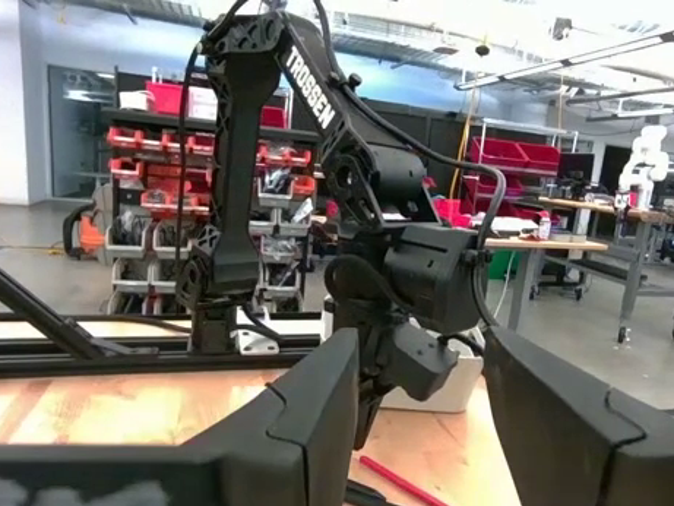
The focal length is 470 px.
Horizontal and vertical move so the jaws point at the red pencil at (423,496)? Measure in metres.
right 0.031, down 0.273
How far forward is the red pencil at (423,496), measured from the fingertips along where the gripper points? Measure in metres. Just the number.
0.214
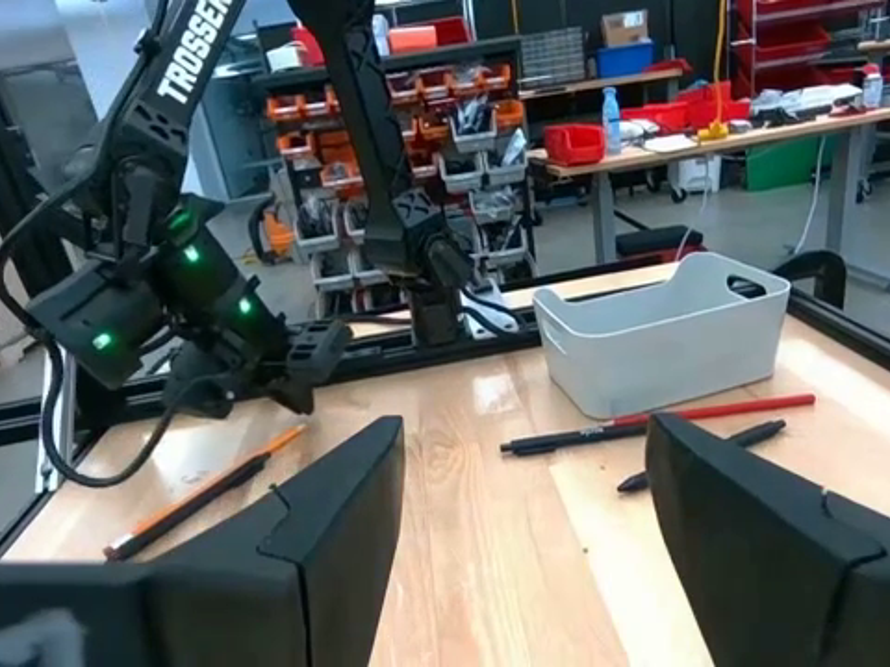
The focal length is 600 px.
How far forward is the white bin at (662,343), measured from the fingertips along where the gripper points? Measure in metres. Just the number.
0.343
